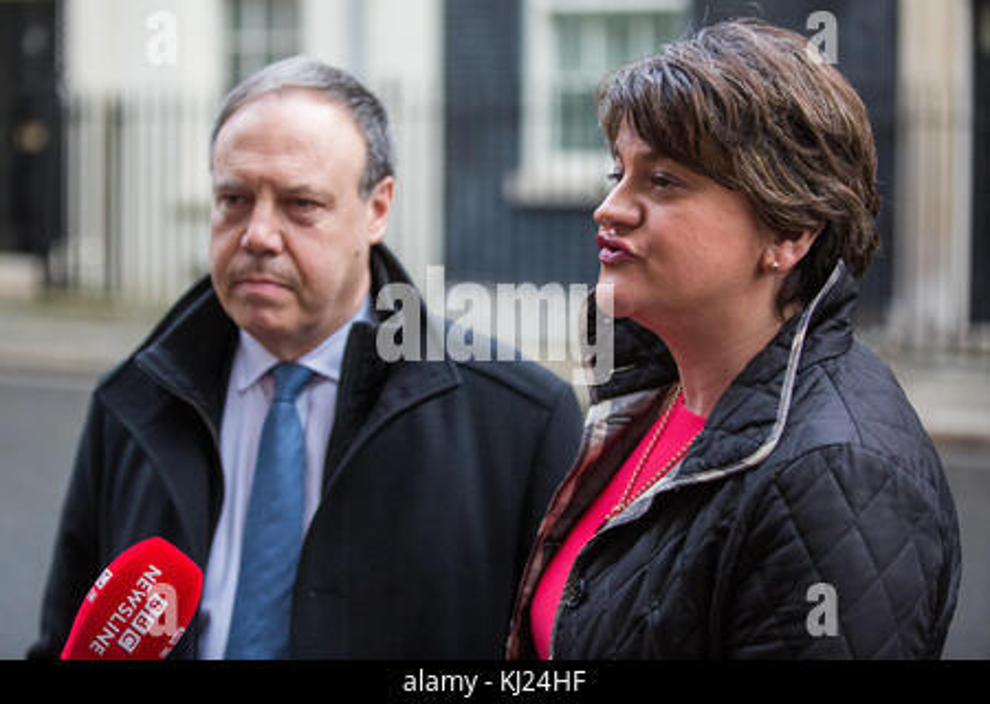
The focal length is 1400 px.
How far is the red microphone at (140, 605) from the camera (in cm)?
198.2
